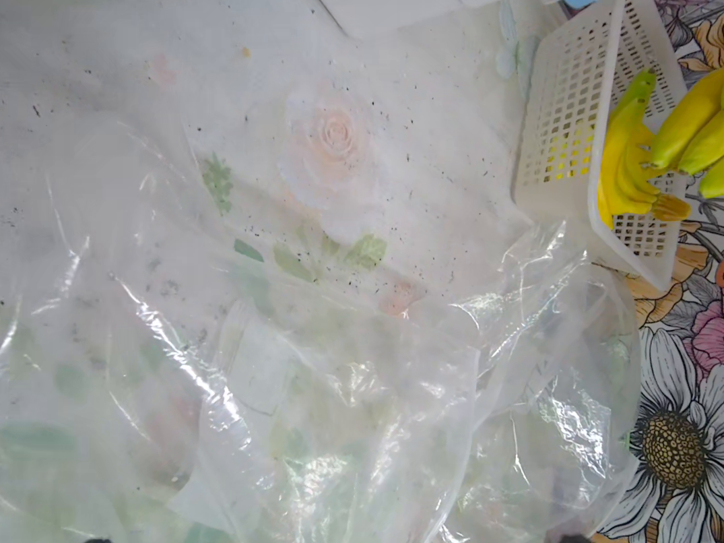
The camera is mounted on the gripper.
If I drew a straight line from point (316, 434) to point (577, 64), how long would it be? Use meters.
From point (316, 434) to point (577, 64) it is 0.454 m.
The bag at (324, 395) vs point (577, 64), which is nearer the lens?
Measured from the camera, the closer of the bag at (324, 395) and point (577, 64) is the bag at (324, 395).
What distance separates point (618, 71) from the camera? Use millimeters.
Seen from the camera, point (618, 71) lies at a depth of 634 mm.
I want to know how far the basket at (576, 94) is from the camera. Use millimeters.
From where the picture was taken, the basket at (576, 94) is about 506 mm away.
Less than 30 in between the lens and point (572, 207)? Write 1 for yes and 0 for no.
1
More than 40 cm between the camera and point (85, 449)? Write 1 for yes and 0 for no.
0
